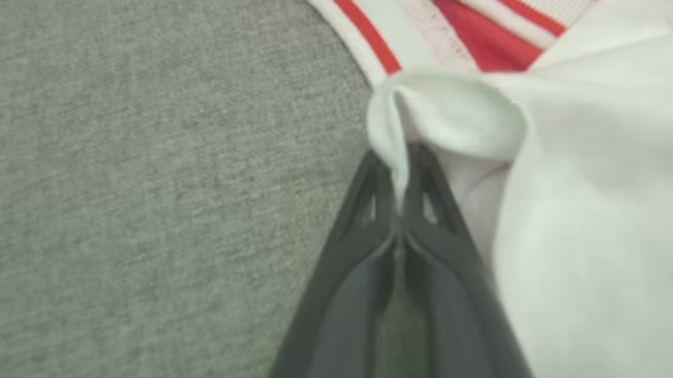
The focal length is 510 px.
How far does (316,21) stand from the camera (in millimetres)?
117

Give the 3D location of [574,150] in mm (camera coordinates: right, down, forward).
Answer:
(43, -7, 88)

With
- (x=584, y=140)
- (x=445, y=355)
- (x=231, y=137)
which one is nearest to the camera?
(x=445, y=355)

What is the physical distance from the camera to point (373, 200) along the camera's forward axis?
0.089 meters

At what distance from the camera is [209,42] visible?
0.391 feet

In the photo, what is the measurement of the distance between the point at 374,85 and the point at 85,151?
2.55 inches

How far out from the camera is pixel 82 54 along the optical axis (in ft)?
0.408

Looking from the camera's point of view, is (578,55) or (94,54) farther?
(94,54)

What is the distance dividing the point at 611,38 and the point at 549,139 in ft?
0.102

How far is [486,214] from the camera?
92 millimetres

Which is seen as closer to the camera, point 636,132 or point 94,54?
point 636,132

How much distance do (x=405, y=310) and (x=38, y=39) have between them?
112mm

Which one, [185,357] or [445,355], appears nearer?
[445,355]

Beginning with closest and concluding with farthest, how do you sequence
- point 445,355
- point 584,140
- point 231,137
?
point 445,355 < point 584,140 < point 231,137

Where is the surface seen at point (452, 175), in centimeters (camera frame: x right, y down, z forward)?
(2.2, -0.3, 9.4)

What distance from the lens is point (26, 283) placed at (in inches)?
4.13

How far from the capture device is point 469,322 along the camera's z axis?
6.7 cm

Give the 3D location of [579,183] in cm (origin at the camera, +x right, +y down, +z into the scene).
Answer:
(4.3, -0.1, 8.7)

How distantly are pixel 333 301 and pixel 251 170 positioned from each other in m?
0.043

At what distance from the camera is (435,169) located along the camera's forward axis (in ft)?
0.295

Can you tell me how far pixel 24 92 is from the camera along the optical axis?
0.123m

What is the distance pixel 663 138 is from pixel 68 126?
0.123 metres
